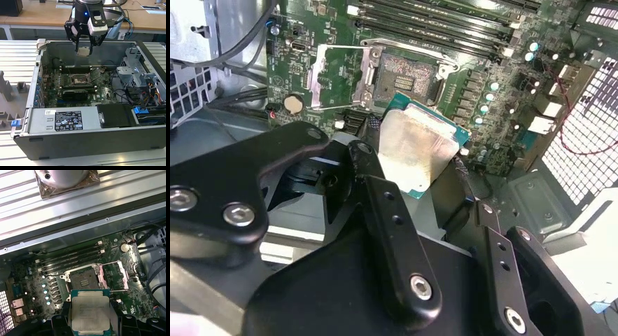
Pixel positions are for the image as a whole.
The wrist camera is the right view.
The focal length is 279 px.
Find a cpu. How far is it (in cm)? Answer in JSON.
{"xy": [415, 150], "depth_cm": 14.4}
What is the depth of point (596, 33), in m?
0.234
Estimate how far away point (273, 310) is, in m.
0.051
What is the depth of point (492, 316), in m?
0.065
